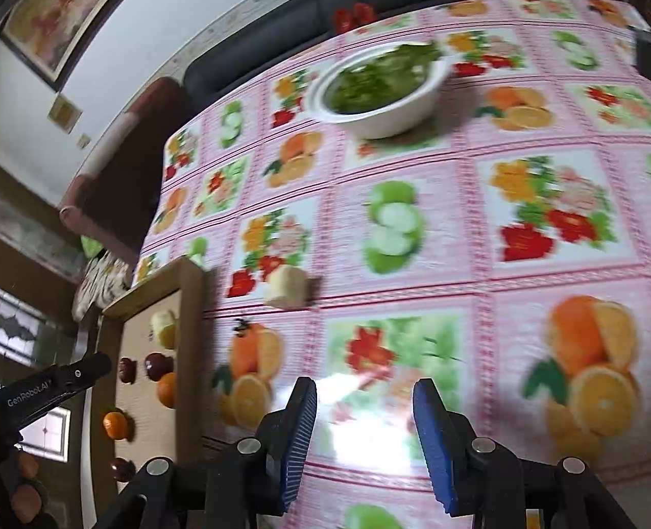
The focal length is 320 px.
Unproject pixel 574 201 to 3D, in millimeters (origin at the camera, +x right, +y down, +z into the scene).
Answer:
(173, -52, 169)

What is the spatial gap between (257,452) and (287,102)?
43.1cm

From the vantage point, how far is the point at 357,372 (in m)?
0.196

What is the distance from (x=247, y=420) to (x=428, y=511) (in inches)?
5.94

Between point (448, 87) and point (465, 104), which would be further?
point (448, 87)

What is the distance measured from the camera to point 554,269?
0.159m

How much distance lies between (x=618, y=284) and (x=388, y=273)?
0.529 feet

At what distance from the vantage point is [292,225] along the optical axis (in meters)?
0.296

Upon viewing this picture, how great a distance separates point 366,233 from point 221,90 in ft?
4.889

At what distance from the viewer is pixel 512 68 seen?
262 millimetres

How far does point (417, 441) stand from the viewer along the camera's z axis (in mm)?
155

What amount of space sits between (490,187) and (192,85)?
164.4 centimetres

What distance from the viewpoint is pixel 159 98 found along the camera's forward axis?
1365 mm

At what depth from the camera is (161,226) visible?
0.462m

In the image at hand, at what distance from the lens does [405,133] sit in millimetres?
284

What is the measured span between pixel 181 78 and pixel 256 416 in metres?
1.966

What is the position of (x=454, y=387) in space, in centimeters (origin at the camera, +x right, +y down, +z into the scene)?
(7.4, 7.0, 16.0)

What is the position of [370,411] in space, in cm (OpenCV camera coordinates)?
(2.7, 9.1, 17.8)

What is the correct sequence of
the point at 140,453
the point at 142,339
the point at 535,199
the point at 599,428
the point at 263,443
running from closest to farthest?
the point at 263,443
the point at 599,428
the point at 535,199
the point at 140,453
the point at 142,339

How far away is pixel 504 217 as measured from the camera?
0.633ft

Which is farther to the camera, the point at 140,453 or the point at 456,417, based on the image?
the point at 140,453

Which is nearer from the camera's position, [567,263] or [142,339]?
[567,263]

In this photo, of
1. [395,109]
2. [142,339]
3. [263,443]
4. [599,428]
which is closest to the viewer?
[263,443]
